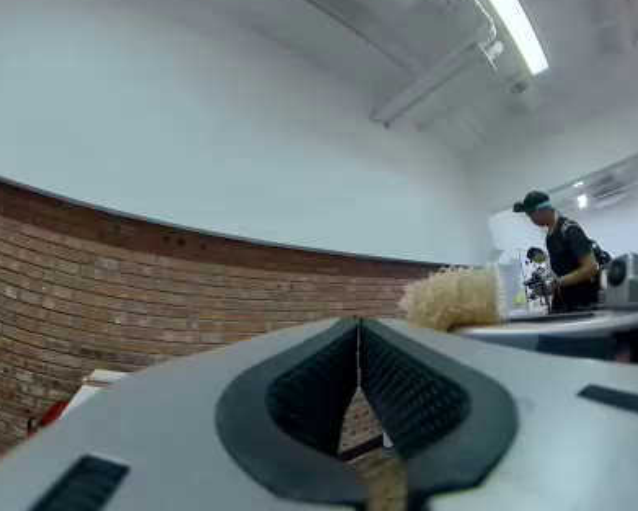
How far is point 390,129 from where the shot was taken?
7.537ft

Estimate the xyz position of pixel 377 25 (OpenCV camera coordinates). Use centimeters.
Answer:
(47.6, -204.5, 155.5)

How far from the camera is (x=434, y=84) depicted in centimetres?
173.6

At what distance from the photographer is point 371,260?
2.00 m

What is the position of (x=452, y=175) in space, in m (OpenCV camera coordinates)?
(1.830, -1.045, 2.927)

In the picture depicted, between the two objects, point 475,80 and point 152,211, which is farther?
point 475,80

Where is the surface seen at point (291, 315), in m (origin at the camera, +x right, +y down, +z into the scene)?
(-0.172, 0.375, 1.562)

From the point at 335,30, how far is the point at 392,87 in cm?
90.8

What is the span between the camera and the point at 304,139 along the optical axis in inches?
65.72

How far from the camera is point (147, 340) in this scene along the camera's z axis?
3.703 ft

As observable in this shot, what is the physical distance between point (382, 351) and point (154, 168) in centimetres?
142.0

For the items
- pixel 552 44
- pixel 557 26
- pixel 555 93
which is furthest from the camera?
pixel 555 93

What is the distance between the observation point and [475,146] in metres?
2.94

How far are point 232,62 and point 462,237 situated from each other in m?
2.99

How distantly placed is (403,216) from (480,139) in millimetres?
2104

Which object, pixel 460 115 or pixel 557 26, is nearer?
pixel 557 26

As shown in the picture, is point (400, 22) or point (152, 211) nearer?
point (152, 211)

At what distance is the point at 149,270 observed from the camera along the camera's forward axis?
1181mm

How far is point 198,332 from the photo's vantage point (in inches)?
49.87

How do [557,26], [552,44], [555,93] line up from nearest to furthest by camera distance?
[557,26], [552,44], [555,93]

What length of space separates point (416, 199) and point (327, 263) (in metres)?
1.22

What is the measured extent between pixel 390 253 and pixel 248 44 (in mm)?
2064

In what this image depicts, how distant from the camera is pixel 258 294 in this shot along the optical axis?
1.48m
